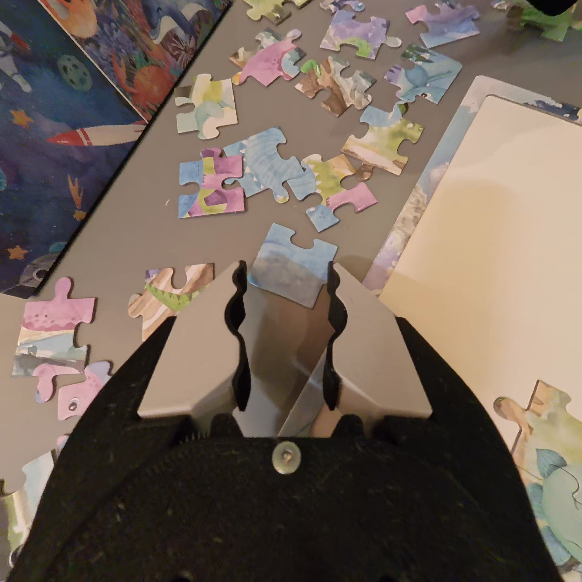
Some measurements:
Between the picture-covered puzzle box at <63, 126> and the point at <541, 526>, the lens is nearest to the point at <541, 526>.
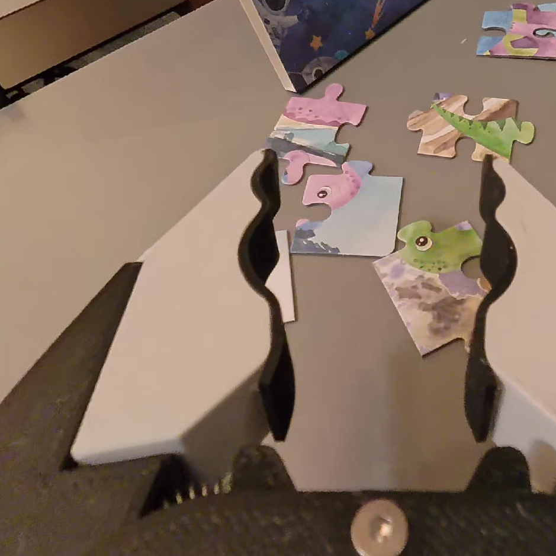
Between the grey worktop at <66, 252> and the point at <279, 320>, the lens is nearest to the point at <279, 320>.
